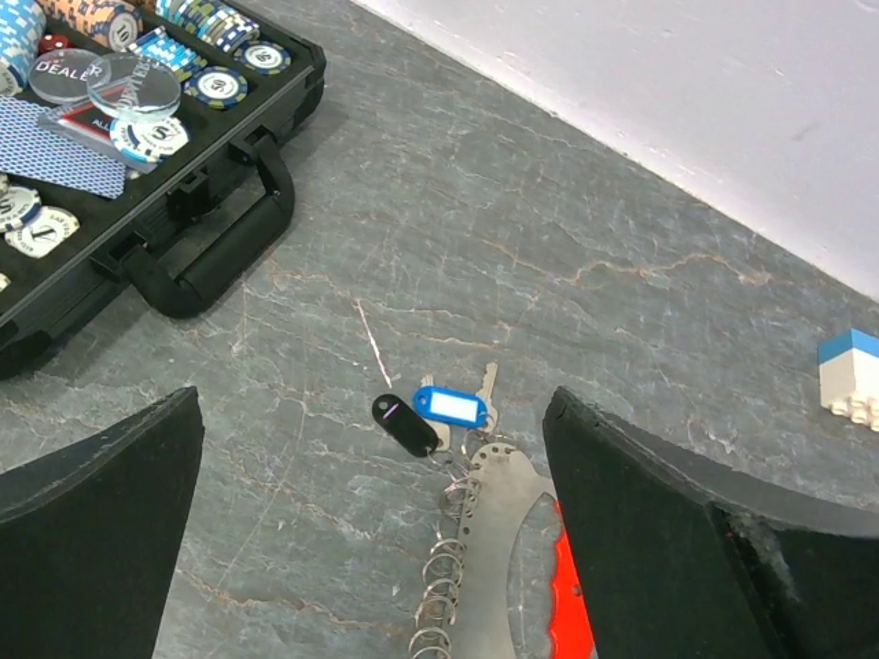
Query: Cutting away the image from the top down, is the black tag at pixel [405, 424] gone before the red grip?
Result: Yes.
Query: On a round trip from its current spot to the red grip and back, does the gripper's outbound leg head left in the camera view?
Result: No.
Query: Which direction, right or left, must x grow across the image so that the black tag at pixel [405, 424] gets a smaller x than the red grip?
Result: Right.
